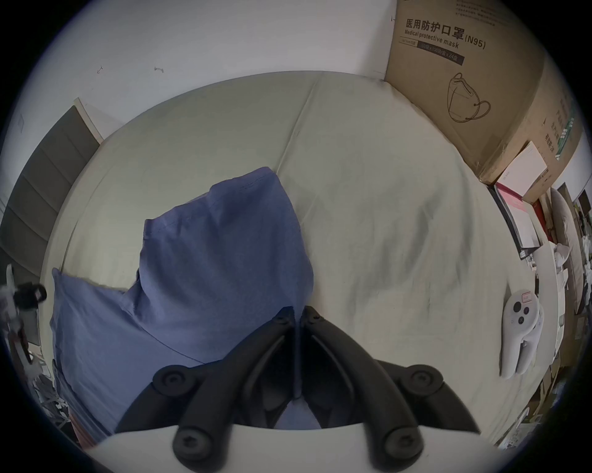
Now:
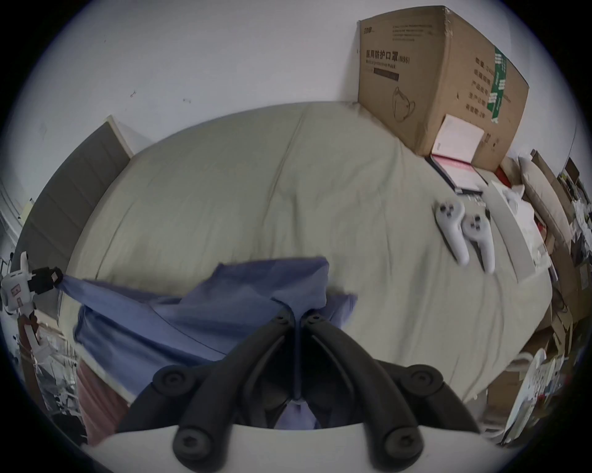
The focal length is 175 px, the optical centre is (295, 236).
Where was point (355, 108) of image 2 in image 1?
[386, 88]
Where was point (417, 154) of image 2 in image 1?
[481, 180]
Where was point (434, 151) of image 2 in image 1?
[500, 179]
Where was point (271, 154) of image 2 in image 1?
[255, 153]
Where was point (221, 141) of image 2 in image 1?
[184, 123]
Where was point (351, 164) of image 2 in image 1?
[411, 198]
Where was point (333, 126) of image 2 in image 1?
[364, 108]
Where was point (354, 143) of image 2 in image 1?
[405, 146]
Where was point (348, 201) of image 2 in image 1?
[413, 309]
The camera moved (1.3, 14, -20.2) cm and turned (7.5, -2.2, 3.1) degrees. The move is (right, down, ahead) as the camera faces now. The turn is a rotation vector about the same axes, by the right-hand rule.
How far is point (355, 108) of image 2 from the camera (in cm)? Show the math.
Match in image 1: (386, 88)
Lens distortion: too large to triangulate
Depth by eye ≈ 64.2 cm
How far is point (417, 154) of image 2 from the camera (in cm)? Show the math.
Match in image 1: (481, 180)
Lens distortion: too large to triangulate
Depth by eye ≈ 41.1 cm
